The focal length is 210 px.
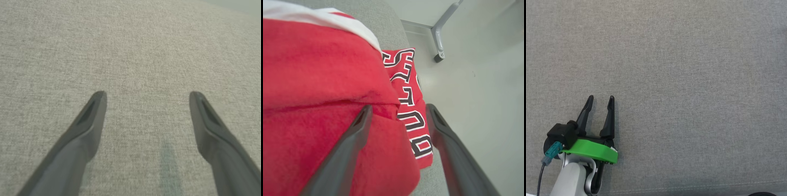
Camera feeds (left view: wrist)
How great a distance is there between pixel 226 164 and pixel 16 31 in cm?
16.7

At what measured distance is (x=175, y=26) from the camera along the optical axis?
22.4 centimetres

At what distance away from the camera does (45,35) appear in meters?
0.163

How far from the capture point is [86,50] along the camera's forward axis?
0.536ft

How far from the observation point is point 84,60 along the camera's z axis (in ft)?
0.511

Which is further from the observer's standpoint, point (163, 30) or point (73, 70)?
point (163, 30)

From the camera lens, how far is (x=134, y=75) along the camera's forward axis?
0.518 ft

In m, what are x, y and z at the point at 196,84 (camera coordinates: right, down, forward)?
(0.056, -0.012, 0.168)

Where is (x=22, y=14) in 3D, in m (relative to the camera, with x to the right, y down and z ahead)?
(-0.091, -0.070, 0.173)

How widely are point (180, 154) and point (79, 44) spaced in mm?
113

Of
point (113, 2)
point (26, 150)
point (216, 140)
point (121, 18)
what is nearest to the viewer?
point (216, 140)

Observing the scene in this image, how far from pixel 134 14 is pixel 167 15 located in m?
0.045

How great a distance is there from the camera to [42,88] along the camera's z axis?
132 millimetres

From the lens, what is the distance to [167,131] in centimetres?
13.4

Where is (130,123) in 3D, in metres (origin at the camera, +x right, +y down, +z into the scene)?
(0.001, 0.016, 0.131)

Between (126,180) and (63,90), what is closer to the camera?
(126,180)

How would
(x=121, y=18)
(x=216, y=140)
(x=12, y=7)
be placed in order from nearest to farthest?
(x=216, y=140) → (x=12, y=7) → (x=121, y=18)

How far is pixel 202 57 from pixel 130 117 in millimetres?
107

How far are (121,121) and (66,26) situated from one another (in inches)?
4.01

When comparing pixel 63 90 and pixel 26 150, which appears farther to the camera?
pixel 63 90

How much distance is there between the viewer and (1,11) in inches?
6.68

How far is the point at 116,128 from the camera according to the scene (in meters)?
0.127

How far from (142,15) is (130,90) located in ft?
0.382
